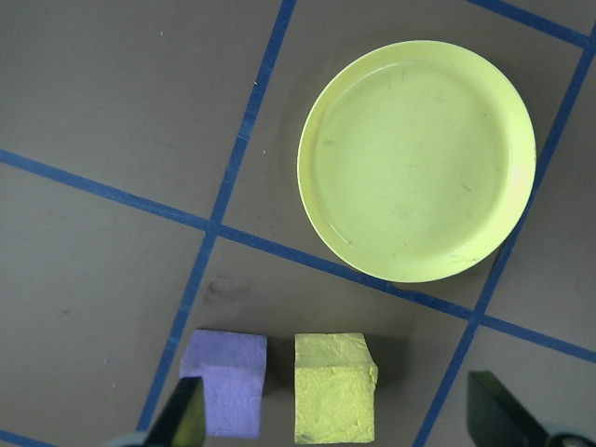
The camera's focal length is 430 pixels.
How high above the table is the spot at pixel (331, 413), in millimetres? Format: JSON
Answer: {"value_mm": 63}
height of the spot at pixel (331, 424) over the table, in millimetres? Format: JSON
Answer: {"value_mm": 63}
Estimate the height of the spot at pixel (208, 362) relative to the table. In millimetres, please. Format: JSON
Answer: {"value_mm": 54}
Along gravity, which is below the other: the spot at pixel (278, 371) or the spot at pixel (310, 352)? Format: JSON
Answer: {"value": "spot at pixel (278, 371)"}
